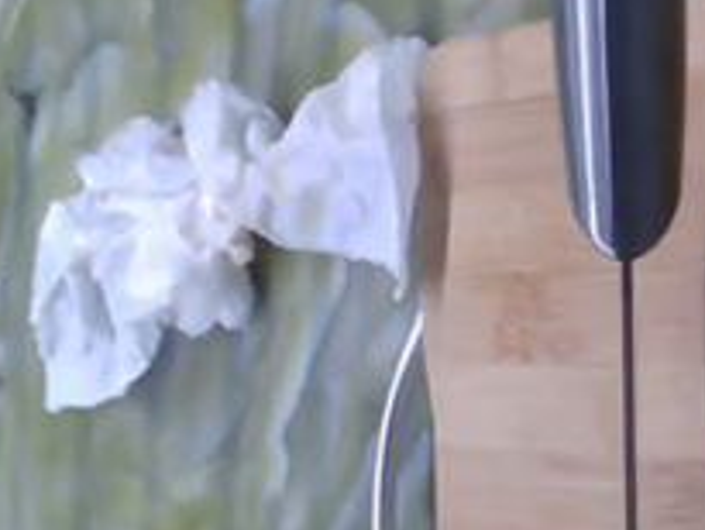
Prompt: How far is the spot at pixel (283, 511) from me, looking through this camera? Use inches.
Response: 17.9in

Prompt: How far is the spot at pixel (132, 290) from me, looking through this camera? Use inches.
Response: 19.0in

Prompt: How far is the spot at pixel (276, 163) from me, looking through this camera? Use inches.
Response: 16.7in

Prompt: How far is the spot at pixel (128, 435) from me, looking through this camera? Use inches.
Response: 20.3in

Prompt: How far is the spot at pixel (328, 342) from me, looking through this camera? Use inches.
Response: 17.2in

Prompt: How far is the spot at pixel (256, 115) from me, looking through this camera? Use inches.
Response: 17.7in

